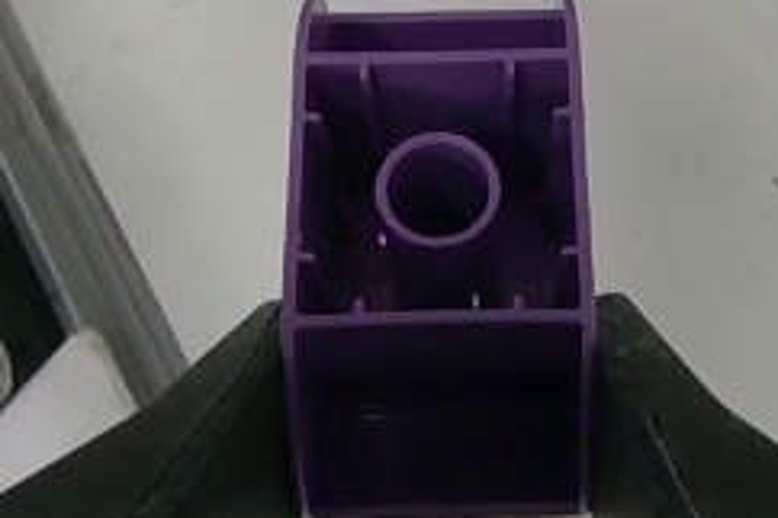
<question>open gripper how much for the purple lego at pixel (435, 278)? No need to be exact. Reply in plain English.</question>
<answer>3 cm</answer>
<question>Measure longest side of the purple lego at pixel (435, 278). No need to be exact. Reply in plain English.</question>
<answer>About 6 cm.</answer>
